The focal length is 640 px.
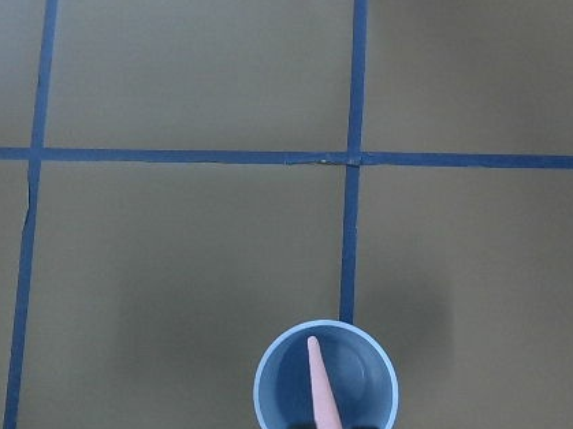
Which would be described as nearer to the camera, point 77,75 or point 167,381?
point 167,381

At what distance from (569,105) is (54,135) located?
385mm

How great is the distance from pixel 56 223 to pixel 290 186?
0.589 ft

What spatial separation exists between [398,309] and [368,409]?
7.8 centimetres

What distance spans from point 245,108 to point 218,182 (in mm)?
60

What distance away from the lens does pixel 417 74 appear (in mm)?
475

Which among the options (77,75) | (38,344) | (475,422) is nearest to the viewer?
(475,422)

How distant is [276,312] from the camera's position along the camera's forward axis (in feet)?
1.492

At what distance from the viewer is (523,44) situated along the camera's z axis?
1.549 ft

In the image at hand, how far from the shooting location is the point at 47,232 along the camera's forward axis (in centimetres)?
48.1

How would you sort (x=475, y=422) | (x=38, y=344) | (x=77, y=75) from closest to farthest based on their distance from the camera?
1. (x=475, y=422)
2. (x=38, y=344)
3. (x=77, y=75)

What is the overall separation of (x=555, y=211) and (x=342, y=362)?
0.185 m

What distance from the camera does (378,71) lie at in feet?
1.570

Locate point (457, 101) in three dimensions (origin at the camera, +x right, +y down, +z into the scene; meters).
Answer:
(0.125, -0.082, 0.469)

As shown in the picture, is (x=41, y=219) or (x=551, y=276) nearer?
(x=551, y=276)

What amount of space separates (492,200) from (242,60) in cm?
21.3

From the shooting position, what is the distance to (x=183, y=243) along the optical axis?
47.0 cm

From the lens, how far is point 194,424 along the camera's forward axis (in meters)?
0.447

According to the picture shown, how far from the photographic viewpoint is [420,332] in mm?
443

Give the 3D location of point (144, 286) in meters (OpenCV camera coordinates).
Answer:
(-0.105, 0.053, 0.467)

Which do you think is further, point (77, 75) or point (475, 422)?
point (77, 75)

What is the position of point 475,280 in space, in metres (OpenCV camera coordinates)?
(0.132, 0.047, 0.446)

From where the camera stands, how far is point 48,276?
0.475 m
